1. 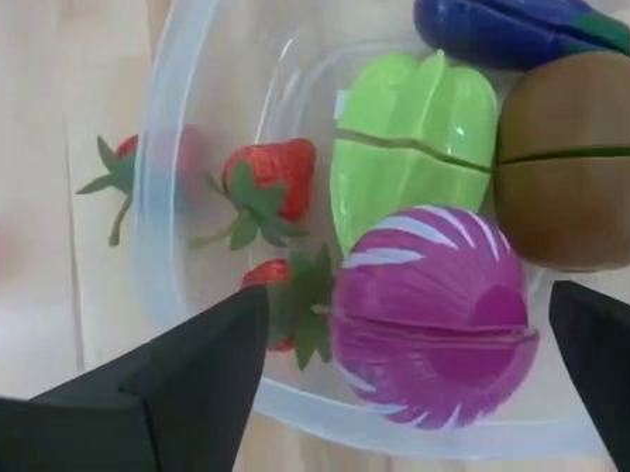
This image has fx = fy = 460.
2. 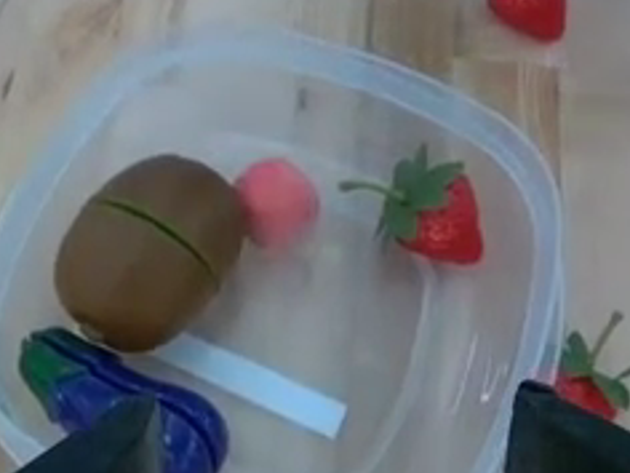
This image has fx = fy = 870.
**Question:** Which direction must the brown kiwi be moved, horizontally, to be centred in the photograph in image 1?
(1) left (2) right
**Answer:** (1) left

